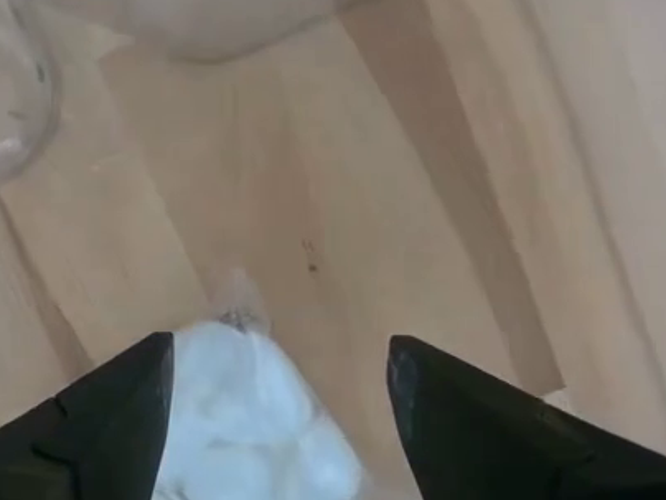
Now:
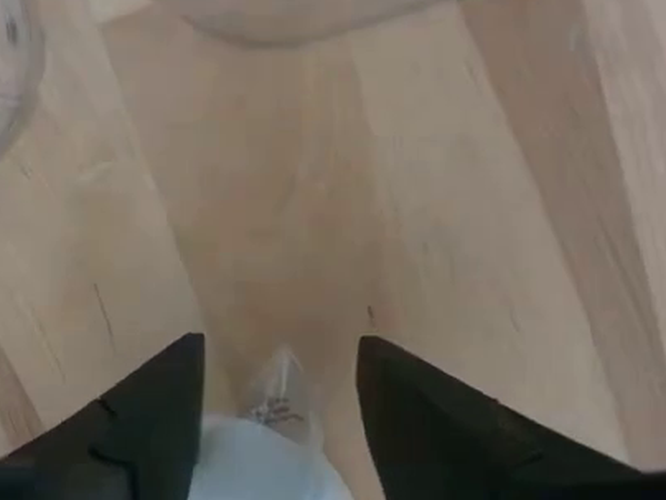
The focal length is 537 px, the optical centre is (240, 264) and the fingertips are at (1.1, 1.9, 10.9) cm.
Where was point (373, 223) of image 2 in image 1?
[300, 182]
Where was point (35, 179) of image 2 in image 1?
[63, 172]
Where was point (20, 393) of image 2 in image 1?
[68, 331]
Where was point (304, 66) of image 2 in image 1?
[240, 74]
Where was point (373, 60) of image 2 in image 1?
[288, 64]
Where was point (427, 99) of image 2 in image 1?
[327, 88]
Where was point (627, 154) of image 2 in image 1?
[475, 119]
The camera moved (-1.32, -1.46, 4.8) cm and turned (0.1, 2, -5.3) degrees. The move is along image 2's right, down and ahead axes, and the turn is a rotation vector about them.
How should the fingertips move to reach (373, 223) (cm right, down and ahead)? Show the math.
Match in image 1: (300, 182)
Lens distortion: small
Corrected for the turn = (300, 182) rotated by (-0.1, -2, 5.3) degrees = (288, 188)
Disparity in x = 288 - 373 = -85 px
Pixels from centre = 288 - 240 = 48 px
Depth = (focal length × move right - pixels from centre × move ahead) / disparity = (537 × (-1.32) - 48 × 4.8) / (-85) = (-708.84 - 230.4) / (-85) = -939.24 / (-85) = 11.0 cm
Right of the camera = (x - centre x) × depth / focal length = (373 - 240) × 11.0 / 537 = 2.7 cm
Down from the camera = (y - centre y) × depth / focal length = (223 - 264) × 11.0 / 537 = -0.8 cm
Offset = (right, down, depth) - fingertips = (2.7, -0.8, 11.0) - (1.1, 1.9, 10.9) = (1.6, -2.7, 0.1) cm
Would closing now pinch that exact spot? no
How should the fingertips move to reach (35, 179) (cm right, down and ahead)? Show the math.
Match in image 1: (63, 172)
Lens distortion: small
Corrected for the turn = (63, 172) rotated by (-0.1, -2, 5.3) degrees = (51, 155)
Disparity in y = 155 - 179 = -24 px
Pixels from centre = 155 - 264 = -109 px
Depth = (focal length × move down - pixels from centre × move ahead) / disparity = (537 × (-1.46) - (-109) × 4.8) / (-24) = (-784.02 - (-523.2)) / (-24) = -260.82 / (-24) = 10.9 cm
Right of the camera = (x - centre x) × depth / focal length = (35 - 240) × 10.9 / 537 = -4.2 cm
Down from the camera = (y - centre y) × depth / focal length = (179 - 264) × 10.9 / 537 = -1.7 cm
Offset = (right, down, depth) - fingertips = (-4.2, -1.7, 10.9) - (1.1, 1.9, 10.9) = (-5.3, -3.6, 0.0) cm
Would closing now pinch that exact spot? no
